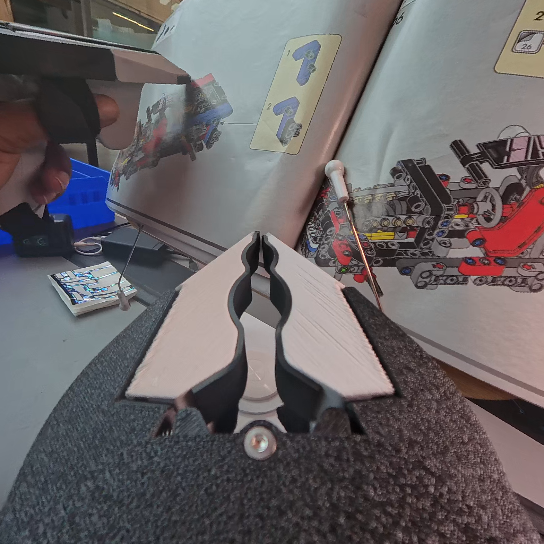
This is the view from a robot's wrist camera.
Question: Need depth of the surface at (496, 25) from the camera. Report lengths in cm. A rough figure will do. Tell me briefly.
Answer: Approximately 12 cm.

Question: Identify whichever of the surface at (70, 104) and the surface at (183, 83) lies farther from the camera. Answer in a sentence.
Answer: The surface at (183, 83) is the more distant one.

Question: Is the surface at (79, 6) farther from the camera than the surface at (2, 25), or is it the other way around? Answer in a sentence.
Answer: That would be the surface at (79, 6).

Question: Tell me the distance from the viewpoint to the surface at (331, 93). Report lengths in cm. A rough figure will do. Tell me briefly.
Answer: Somewhere near 15 cm.

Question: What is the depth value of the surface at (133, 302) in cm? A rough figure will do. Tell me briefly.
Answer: Close to 38 cm.

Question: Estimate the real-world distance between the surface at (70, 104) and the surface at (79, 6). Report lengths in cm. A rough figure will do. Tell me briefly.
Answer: ~696 cm

